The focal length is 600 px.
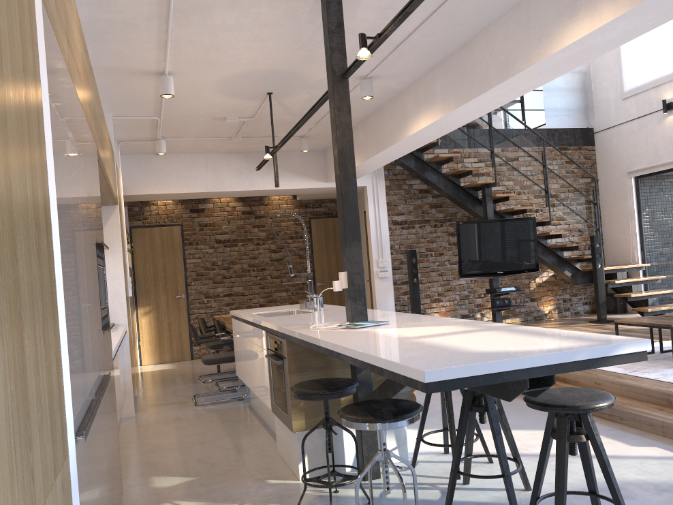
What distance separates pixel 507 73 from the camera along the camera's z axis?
164 inches

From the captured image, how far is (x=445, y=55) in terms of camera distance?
16.1 feet

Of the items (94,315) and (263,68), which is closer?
(94,315)

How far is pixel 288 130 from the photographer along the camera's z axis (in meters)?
7.00

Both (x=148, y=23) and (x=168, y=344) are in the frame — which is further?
(x=168, y=344)

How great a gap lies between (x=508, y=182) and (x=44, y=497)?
347 inches

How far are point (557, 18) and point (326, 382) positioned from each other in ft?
8.34

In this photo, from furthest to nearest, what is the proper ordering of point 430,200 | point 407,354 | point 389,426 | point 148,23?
point 430,200 → point 148,23 → point 389,426 → point 407,354

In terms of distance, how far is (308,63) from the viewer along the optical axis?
4.83 m

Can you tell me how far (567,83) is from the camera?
9530 mm

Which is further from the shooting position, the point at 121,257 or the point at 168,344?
the point at 168,344

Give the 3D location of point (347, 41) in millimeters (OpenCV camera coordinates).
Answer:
(82, -1534, 4432)

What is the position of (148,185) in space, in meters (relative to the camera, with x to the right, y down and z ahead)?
(-2.38, -0.84, 7.63)

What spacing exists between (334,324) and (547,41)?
217cm

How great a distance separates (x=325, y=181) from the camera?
8.33 meters

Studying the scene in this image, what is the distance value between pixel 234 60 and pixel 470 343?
326 cm

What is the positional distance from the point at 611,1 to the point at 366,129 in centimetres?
373

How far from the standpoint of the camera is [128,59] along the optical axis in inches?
174

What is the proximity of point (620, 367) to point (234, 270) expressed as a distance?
6.14 m

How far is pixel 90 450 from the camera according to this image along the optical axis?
1.88 meters

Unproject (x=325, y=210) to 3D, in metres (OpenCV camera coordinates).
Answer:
(-0.19, -0.71, 10.15)

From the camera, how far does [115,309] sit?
5.64m

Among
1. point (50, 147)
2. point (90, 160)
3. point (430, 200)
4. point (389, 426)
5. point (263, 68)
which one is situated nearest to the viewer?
point (50, 147)
